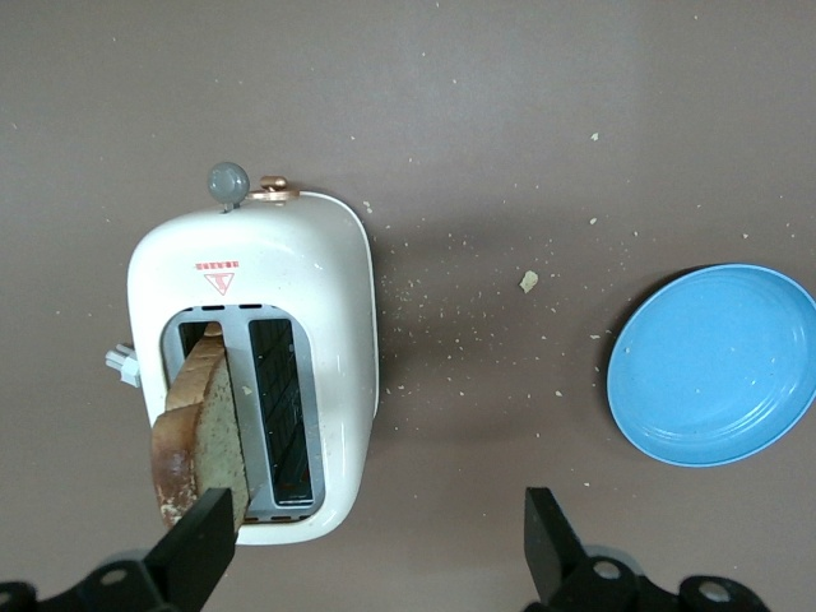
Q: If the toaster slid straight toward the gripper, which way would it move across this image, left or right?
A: right
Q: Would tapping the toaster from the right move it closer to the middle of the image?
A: no
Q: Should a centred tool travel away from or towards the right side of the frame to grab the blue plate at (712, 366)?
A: towards
